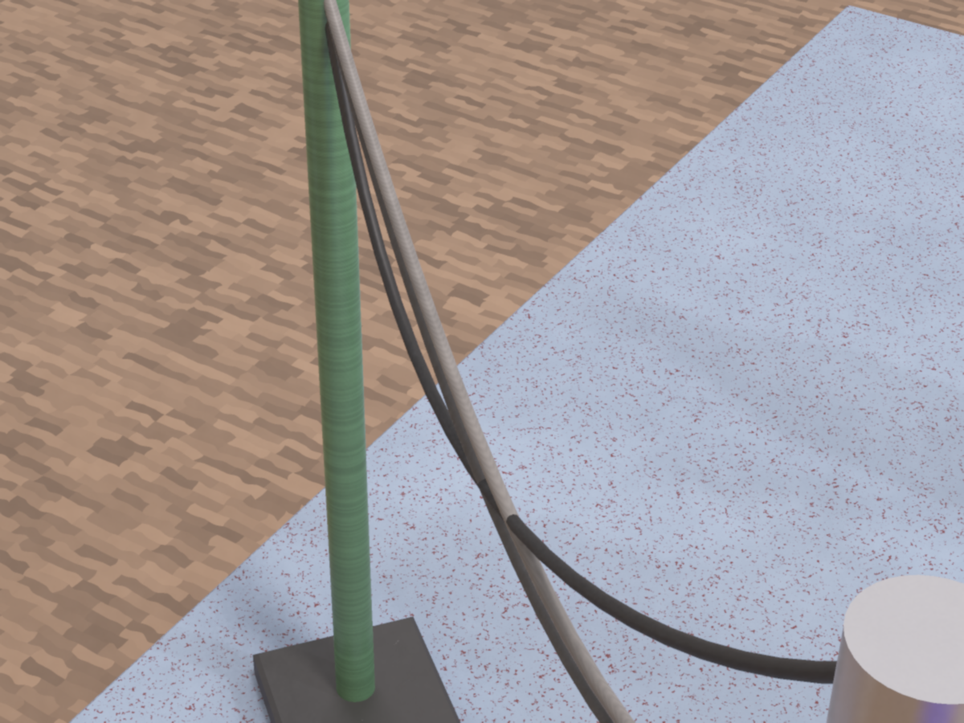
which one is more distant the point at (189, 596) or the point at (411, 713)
the point at (189, 596)
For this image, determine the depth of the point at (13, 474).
2.27 metres
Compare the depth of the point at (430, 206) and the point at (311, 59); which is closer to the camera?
the point at (311, 59)
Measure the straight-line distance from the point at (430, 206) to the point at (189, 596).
0.87 metres
